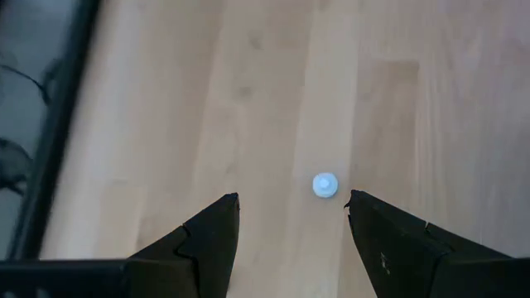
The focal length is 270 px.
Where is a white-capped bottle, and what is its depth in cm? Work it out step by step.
Location: (325, 185)
Edges: (312, 185), (338, 185)
Size in pixels = 338 − 312 = 26 px
Real size ≈ 1.8 cm
Distance = focal length × real size ÷ size in pixels = 270 × 1.8 ÷ 26 = 18.7 cm
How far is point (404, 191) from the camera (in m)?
0.212
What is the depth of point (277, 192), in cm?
23.6
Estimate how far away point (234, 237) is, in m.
0.095
